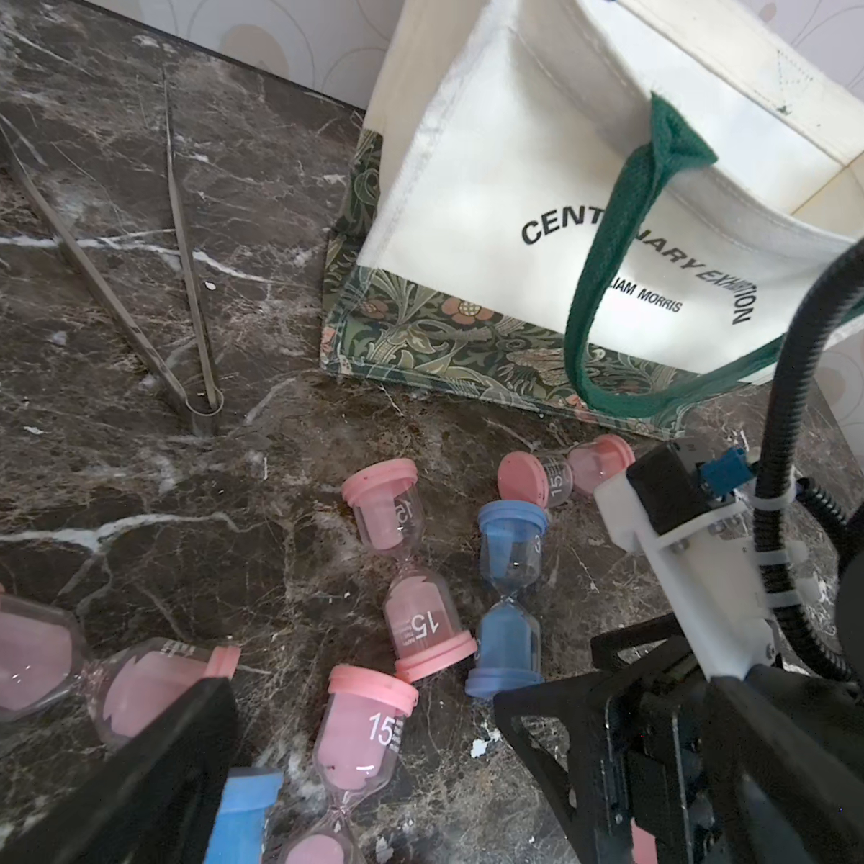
Would the canvas bag near (623, 157) remain out ahead of the end effector after it moves 6.6 cm forward? Reply YES or NO.
Answer: YES
How far does the canvas bag near (623, 157) sit to either side of the jaws?
Answer: 6.5 cm right
